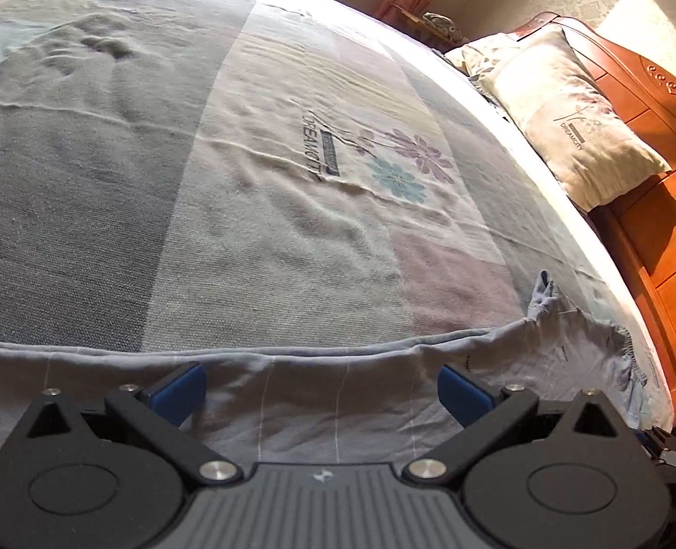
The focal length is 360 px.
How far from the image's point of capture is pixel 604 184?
780mm

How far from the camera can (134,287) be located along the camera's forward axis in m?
0.16

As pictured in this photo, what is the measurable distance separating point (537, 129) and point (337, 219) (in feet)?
3.27

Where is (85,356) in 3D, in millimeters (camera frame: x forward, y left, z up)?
(122, 107, -35)

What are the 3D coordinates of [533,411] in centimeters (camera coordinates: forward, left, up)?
(8.2, -5.4, -3.7)

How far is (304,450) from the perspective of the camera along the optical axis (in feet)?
0.52

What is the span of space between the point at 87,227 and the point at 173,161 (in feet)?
0.27

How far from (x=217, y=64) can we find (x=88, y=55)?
0.15 m

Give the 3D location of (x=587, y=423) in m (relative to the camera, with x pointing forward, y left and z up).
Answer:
(0.075, -0.070, -0.041)

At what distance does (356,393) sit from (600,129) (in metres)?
1.06

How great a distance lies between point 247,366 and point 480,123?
0.80 meters

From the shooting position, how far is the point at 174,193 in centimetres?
20.6

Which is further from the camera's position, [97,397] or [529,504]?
[97,397]

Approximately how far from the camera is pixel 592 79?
0.83 metres

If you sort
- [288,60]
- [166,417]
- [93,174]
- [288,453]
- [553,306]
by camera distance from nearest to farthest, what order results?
[166,417]
[288,453]
[93,174]
[553,306]
[288,60]

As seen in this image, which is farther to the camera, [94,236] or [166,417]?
[94,236]

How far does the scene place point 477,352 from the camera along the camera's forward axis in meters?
0.25

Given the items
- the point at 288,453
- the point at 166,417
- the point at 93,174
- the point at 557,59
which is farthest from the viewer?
the point at 557,59

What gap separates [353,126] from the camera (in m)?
0.39

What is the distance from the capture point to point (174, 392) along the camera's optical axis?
108 mm

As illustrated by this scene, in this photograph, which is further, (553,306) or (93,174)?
(553,306)

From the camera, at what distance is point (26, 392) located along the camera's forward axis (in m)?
0.10

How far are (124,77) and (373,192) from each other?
0.26m
